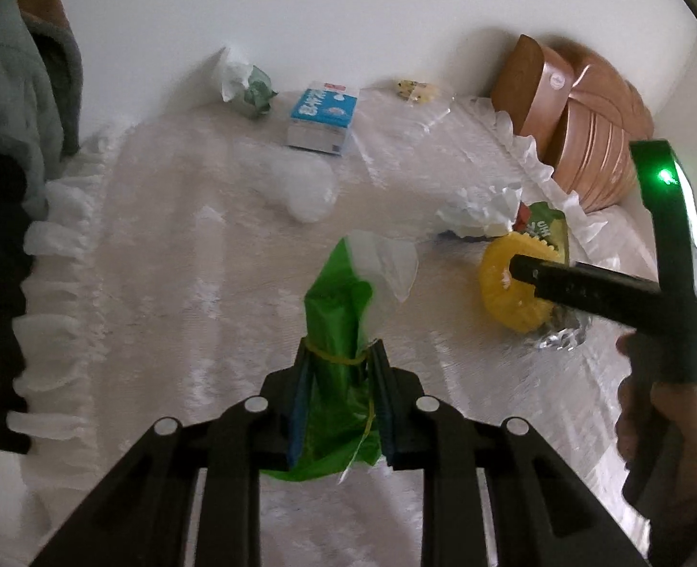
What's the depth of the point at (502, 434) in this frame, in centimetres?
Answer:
6.3
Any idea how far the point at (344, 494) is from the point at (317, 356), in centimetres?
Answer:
12.4
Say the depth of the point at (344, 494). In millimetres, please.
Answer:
157
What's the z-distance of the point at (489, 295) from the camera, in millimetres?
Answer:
216
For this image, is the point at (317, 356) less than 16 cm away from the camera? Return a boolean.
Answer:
True
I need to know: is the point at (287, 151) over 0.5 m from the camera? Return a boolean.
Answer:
False
